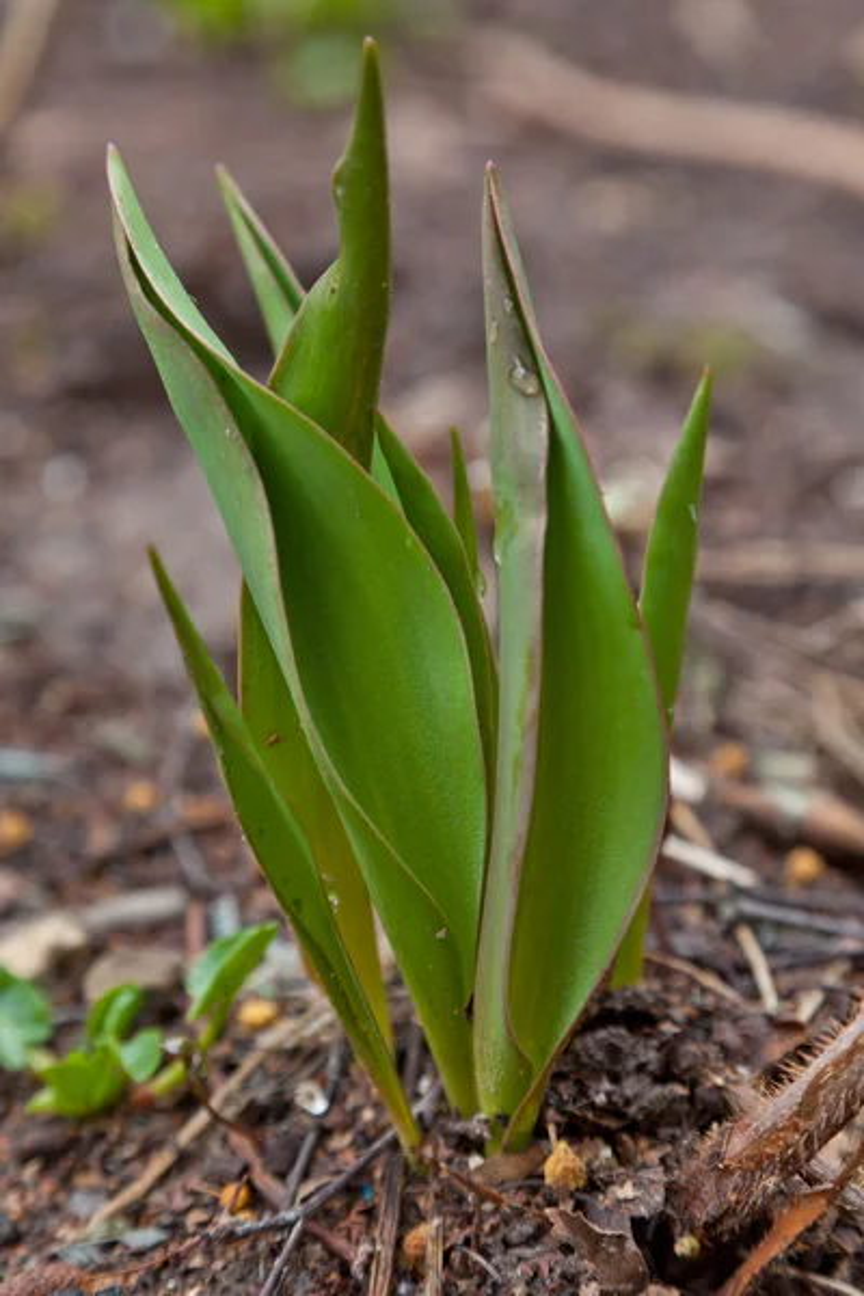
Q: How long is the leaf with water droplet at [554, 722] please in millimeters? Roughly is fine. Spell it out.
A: one hundred fourteen millimetres
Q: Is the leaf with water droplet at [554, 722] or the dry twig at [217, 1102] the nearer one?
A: the leaf with water droplet
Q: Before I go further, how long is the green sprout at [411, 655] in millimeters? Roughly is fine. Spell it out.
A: one hundred thirty-five millimetres
